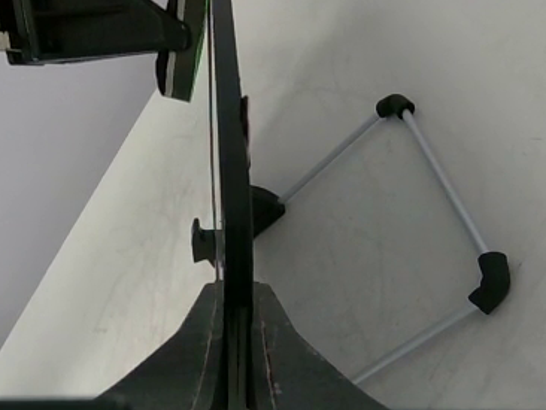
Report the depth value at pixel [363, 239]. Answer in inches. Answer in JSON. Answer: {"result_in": 12.6}
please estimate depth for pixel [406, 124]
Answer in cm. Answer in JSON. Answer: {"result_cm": 34.1}
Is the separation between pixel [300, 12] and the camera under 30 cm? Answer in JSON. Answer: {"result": false}
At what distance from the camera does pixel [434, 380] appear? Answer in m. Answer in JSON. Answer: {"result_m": 0.245}
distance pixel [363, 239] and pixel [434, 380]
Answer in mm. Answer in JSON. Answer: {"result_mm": 95}
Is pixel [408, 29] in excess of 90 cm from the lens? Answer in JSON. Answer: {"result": false}
